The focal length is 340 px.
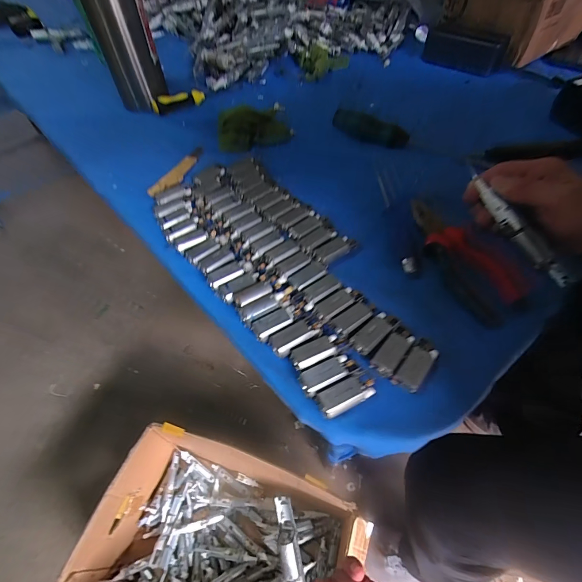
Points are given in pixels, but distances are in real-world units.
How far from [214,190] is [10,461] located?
91.7 centimetres

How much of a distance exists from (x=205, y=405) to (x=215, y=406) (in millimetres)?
26

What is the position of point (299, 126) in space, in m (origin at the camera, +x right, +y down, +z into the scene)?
(0.013, -0.246, 0.504)

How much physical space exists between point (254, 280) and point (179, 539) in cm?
67.6

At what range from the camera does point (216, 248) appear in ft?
1.15

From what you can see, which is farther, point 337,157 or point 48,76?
point 48,76

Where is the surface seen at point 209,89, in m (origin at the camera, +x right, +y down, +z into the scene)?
(-0.141, -0.350, 0.587)

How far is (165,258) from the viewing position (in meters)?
0.36

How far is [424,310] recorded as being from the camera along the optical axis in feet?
1.00

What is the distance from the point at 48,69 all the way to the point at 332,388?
86.3 cm

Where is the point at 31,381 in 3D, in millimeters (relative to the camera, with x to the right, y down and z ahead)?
(-724, 254, 943)

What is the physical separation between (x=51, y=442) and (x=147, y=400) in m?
0.25

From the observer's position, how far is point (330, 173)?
44.3 centimetres

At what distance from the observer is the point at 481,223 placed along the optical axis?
33.7cm

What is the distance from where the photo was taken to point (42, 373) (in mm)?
952

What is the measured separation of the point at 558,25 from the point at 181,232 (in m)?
0.70

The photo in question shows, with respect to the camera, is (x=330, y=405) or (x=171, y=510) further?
(x=171, y=510)

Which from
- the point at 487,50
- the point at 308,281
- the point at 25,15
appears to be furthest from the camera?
the point at 25,15

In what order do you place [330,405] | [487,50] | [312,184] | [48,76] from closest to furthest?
1. [330,405]
2. [312,184]
3. [487,50]
4. [48,76]

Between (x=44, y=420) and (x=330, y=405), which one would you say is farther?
(x=44, y=420)

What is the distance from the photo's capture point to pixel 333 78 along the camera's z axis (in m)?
0.61

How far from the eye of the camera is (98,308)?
1.09 metres

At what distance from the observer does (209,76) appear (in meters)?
0.60
